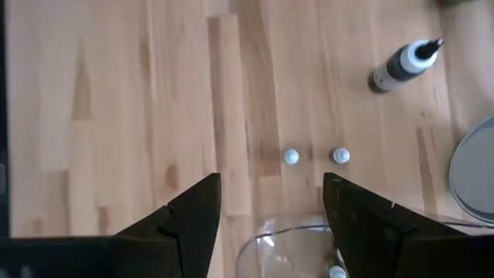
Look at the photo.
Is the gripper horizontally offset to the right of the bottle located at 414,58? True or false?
False
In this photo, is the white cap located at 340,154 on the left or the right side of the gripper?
right
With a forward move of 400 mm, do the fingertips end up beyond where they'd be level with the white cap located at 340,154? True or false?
True
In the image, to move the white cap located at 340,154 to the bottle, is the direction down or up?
up
